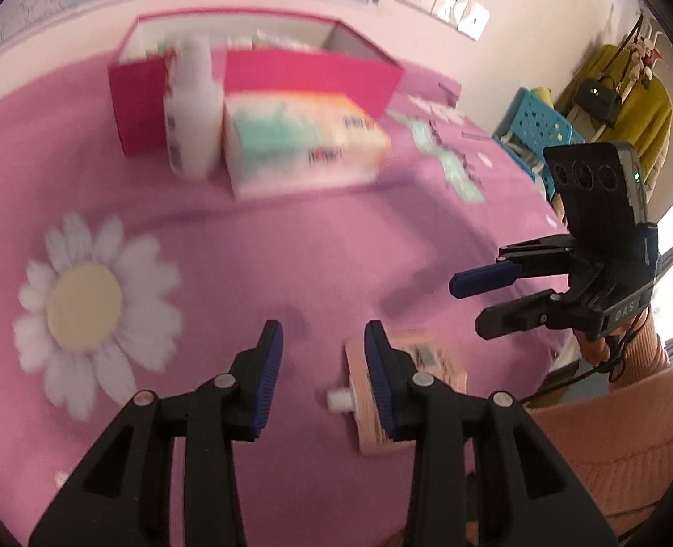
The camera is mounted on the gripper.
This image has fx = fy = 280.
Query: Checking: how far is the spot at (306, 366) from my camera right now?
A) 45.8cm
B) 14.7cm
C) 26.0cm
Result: B)
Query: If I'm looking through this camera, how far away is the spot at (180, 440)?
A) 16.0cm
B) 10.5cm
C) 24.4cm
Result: B)
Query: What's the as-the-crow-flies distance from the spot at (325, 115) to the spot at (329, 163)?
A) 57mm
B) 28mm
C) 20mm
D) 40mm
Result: D)
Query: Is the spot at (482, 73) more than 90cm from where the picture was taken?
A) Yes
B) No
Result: B)
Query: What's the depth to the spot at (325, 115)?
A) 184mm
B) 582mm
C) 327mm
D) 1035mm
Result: A)
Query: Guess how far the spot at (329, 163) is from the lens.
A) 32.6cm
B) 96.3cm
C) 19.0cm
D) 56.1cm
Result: C)
